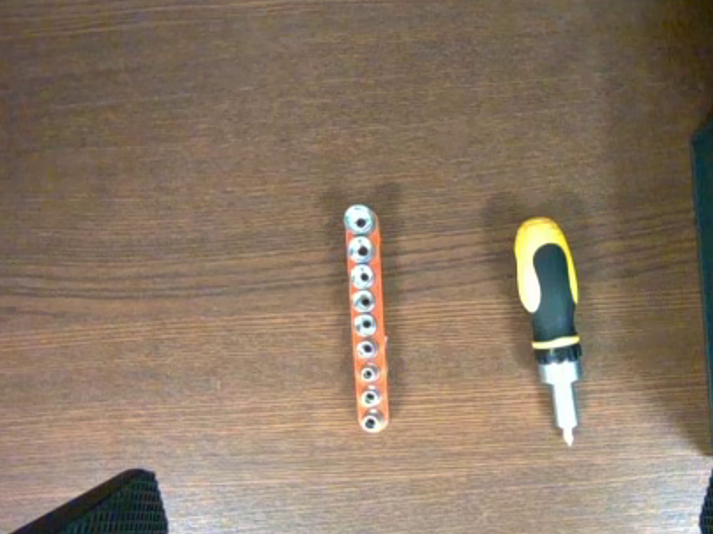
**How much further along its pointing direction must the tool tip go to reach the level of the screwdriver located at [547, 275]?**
7.5 inches

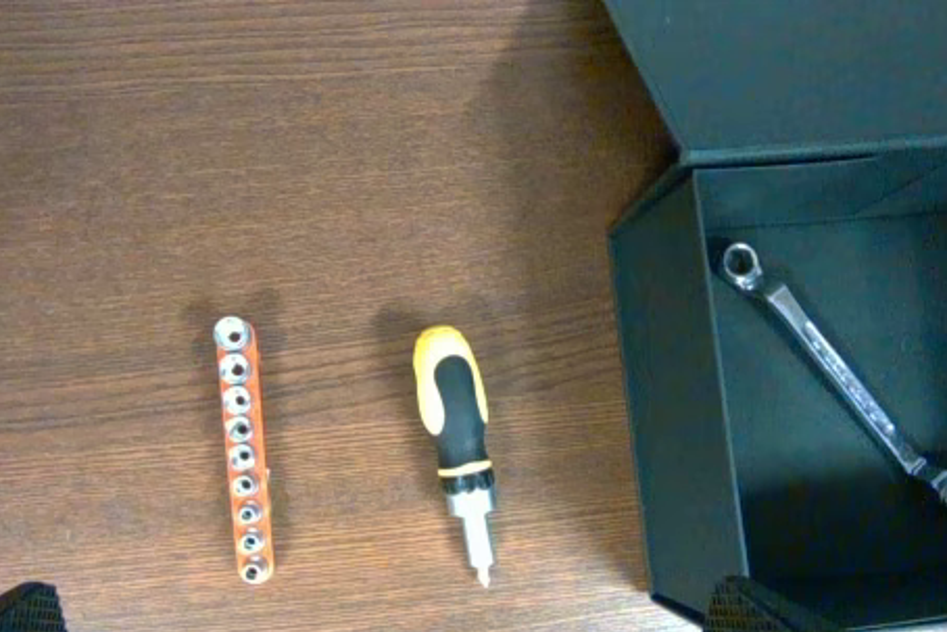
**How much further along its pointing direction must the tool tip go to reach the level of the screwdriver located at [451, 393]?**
7.6 inches

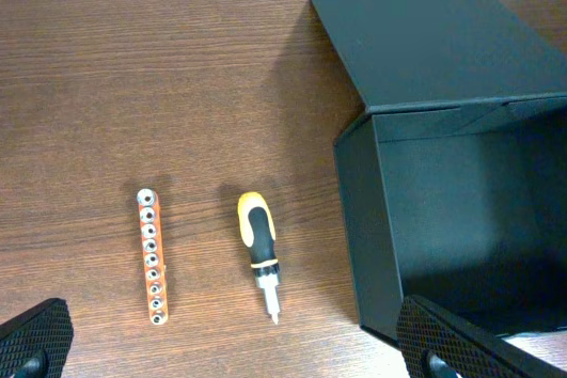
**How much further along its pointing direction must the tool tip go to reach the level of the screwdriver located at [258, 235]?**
7.3 inches

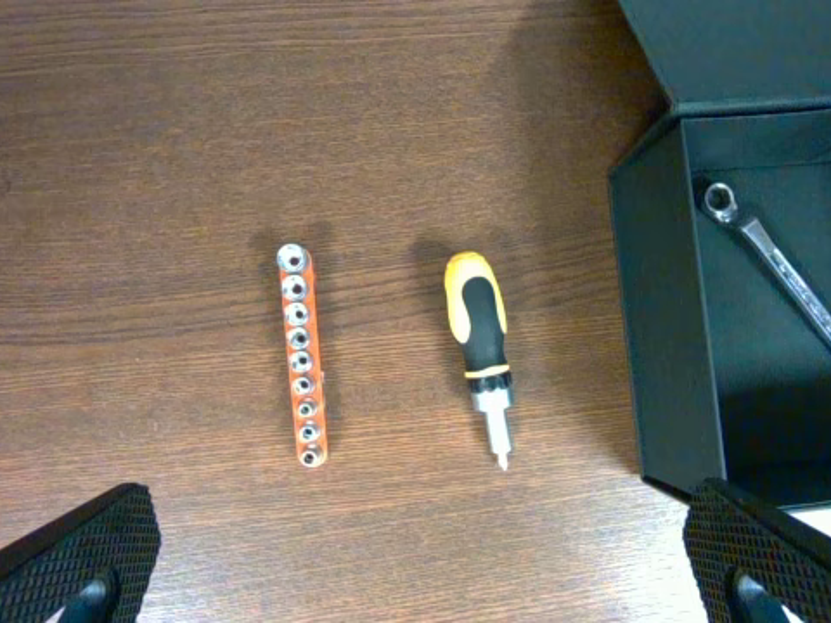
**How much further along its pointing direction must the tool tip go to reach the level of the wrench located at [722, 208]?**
10.0 inches

